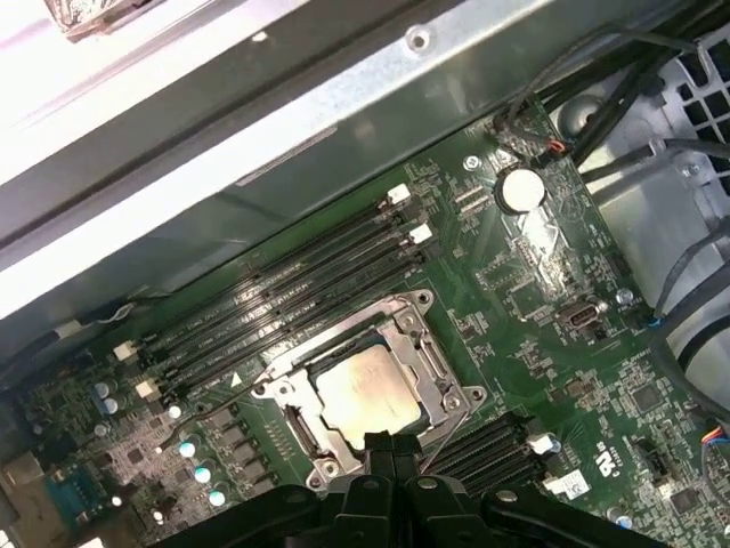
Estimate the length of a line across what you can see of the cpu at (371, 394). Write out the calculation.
True size ≈ 4.6 cm
Edges: (323, 419), (405, 378)
Apparent size = √((405 − 323)² + (419 − 378)²) = 92 px
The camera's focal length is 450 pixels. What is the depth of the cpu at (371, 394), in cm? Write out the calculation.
Distance = focal length × true size / apparent size = 450 × 4.6 / 92 = 22.5 cm
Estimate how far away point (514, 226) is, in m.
0.225
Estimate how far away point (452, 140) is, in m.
0.222
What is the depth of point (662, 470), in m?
0.223
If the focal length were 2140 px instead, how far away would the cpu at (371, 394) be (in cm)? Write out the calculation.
Distance = focal length × true size / apparent size = 2140 × 4.6 / 92 = 107.0 cm
